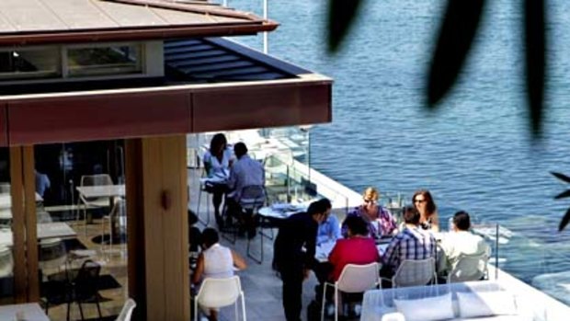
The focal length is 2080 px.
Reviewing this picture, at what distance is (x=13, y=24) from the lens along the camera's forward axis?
523 inches

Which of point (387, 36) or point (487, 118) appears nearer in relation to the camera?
point (387, 36)

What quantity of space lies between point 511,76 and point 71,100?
11847 mm

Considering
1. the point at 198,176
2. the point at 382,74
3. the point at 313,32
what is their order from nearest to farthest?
the point at 313,32
the point at 382,74
the point at 198,176

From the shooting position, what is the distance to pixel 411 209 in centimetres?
1445

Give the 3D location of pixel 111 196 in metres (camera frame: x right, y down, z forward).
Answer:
(-1.20, 0.25, 14.32)

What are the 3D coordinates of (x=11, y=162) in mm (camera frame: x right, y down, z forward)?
(-1770, 12, 13430)

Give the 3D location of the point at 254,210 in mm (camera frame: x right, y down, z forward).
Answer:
(-269, 433, 18098)

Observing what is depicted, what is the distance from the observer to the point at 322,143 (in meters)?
2.43

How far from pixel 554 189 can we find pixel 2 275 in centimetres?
1252

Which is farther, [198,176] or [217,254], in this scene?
[198,176]

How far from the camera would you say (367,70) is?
4.43 feet

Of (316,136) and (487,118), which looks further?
(316,136)

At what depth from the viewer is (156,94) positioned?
13.2m

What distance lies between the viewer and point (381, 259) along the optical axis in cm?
1430

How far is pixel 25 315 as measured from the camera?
12.3 meters

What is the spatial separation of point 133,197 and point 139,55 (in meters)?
0.97

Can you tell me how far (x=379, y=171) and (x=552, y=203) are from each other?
1.49 ft

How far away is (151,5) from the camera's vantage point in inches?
576

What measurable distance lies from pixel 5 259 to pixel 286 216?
3967 mm

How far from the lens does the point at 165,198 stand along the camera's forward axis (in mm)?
13888

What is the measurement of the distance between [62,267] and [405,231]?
2336 millimetres

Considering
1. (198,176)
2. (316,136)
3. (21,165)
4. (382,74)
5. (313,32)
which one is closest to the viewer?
(313,32)
